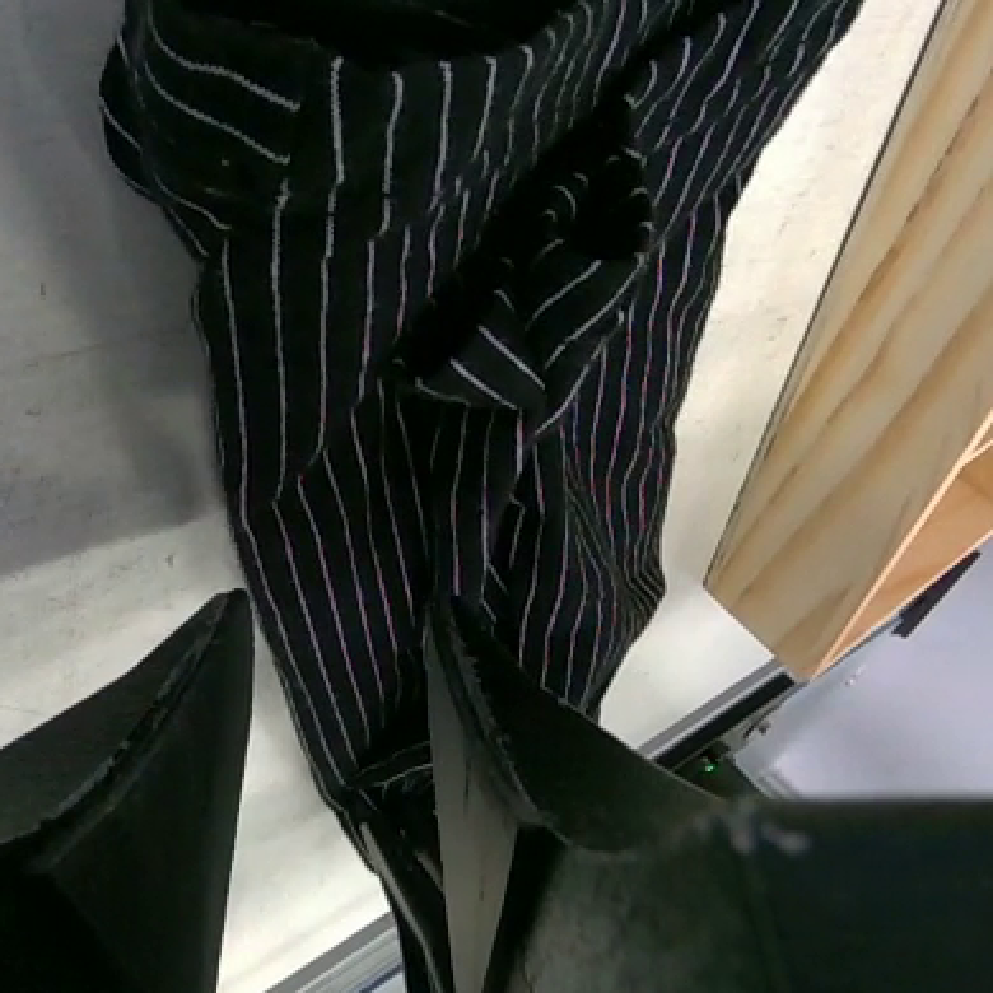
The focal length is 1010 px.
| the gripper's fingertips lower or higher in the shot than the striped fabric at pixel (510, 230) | lower |
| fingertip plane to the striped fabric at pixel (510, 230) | 2 centimeters |
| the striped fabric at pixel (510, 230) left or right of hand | right |
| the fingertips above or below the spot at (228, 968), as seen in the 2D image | above |
